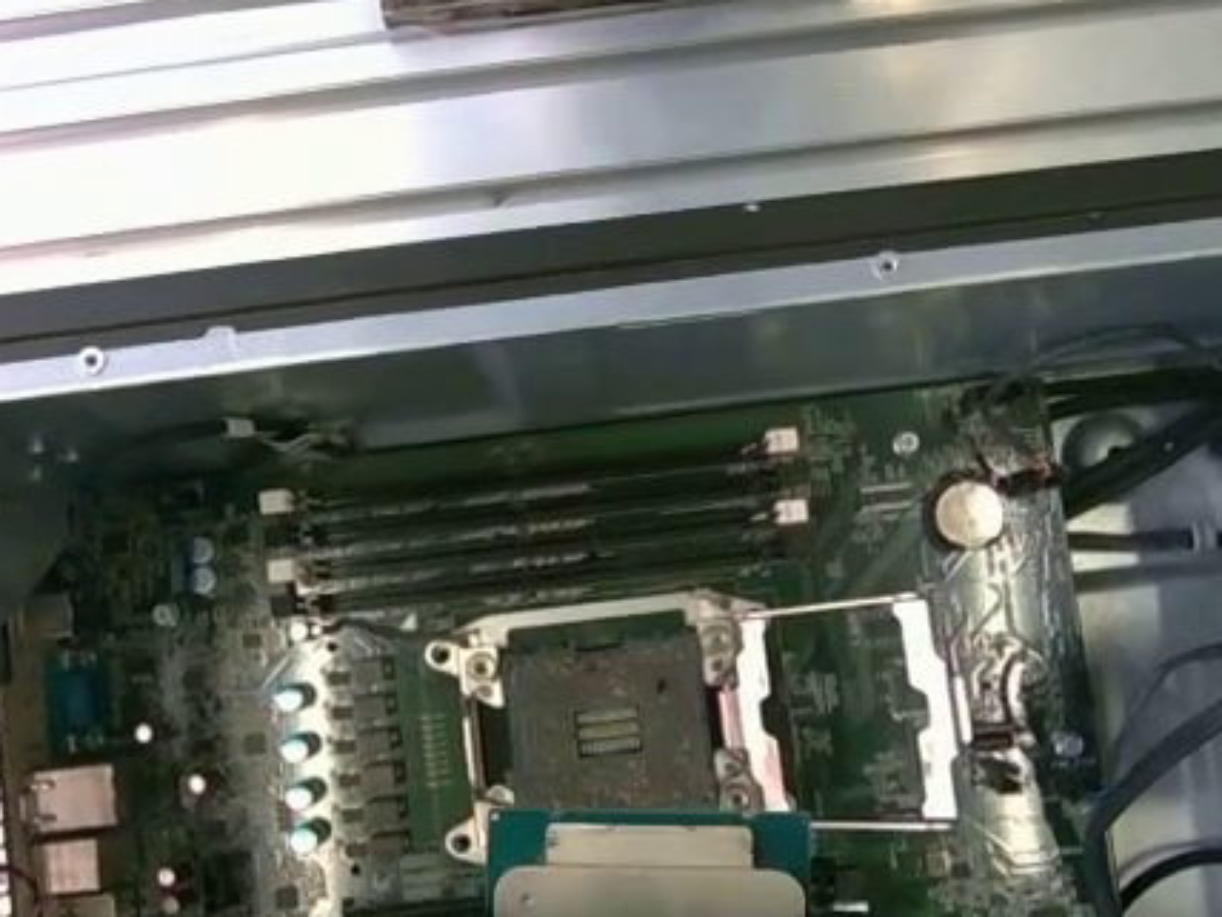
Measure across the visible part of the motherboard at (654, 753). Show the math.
Actual size: about 30.1 cm
Edges: (31, 796), (1085, 724)
Size in pixels = sqrt((1085 - 31)^2 + (796 - 724)^2) = 1056 px
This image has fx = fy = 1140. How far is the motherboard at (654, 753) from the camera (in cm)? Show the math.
Distance = focal length * actual size / size in pixels = 1140 * 30.1 / 1056 = 32.5 cm
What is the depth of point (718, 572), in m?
0.338
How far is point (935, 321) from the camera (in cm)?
24.1
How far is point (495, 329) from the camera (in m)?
0.195
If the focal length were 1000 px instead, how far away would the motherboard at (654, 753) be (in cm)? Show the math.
Distance = focal length * actual size / size in pixels = 1000 * 30.1 / 1056 = 28.5 cm
